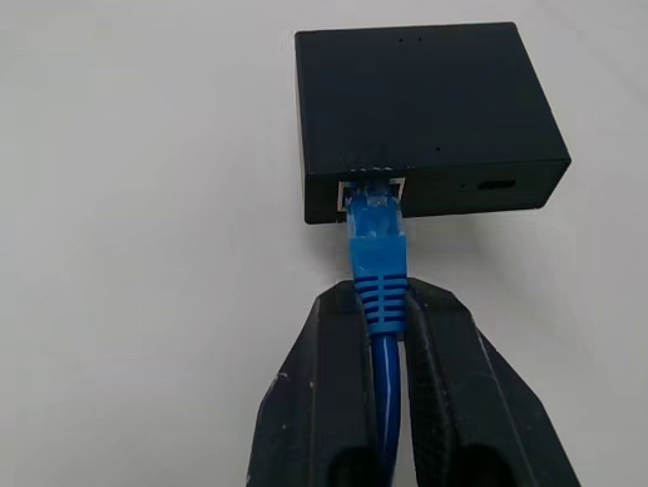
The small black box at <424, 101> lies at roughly 109 millimetres from the camera.
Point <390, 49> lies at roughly 116 millimetres from the camera.
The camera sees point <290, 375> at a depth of 68 millimetres.
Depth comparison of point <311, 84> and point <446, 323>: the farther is point <311, 84>.
